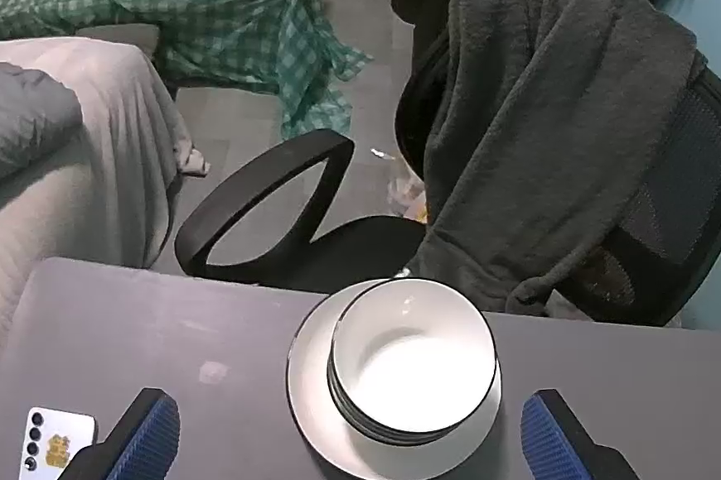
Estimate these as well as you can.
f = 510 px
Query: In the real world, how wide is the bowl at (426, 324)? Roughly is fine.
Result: 11 centimeters
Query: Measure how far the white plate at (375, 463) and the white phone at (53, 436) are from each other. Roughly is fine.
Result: 28 centimeters
